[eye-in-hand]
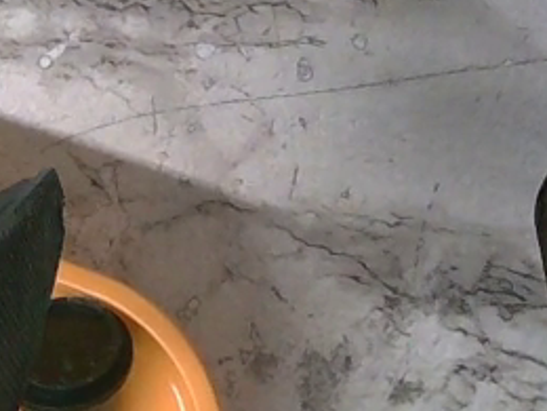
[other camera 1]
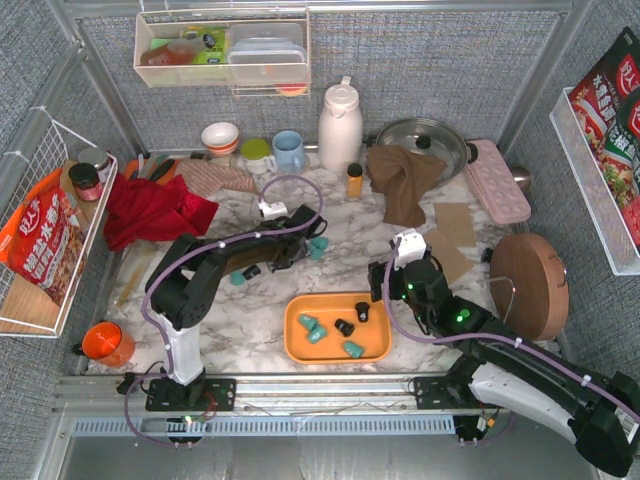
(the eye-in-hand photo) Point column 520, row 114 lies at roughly 281 millimetres from the camera.
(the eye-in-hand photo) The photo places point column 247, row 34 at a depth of 290 millimetres.
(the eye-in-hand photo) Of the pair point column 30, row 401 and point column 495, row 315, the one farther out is point column 495, row 315.
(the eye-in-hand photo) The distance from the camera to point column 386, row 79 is 285 millimetres.
